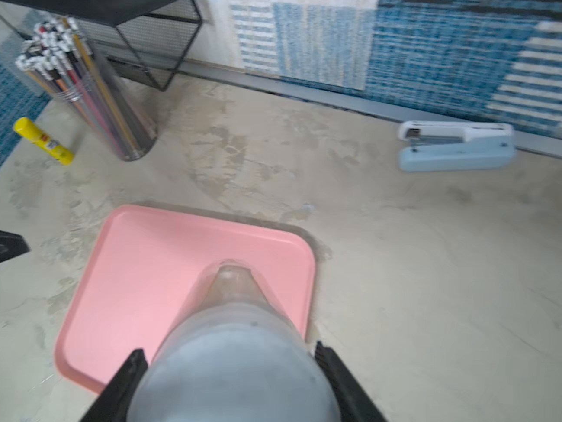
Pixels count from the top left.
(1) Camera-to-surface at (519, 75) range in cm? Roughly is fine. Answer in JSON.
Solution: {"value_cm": 35}
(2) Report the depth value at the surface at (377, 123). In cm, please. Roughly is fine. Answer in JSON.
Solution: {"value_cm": 41}
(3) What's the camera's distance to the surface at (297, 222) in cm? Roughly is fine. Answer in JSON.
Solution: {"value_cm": 38}
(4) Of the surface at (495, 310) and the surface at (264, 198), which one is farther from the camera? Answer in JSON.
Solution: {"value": "surface at (264, 198)"}
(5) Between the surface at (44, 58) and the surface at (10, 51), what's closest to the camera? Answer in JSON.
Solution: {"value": "surface at (44, 58)"}
